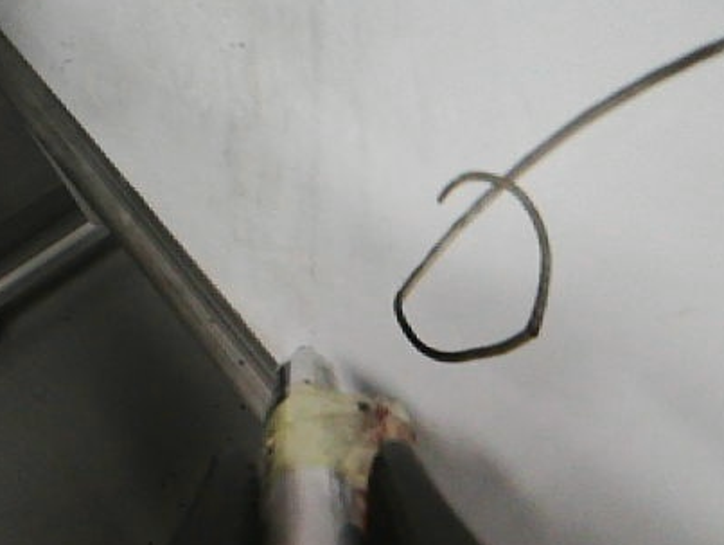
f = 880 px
Can you tell if the marker at (315, 513) is more than 4cm away from the camera?
yes
Looking at this photo, is the bar handle at (20, 281) farther from the camera than the spot at (326, 90)?
yes
What is the depth value of the spot at (421, 500) in cm?
about 9.7cm
For this image, determine the depth of the spot at (358, 279). (Unit: cm)
about 25.5cm
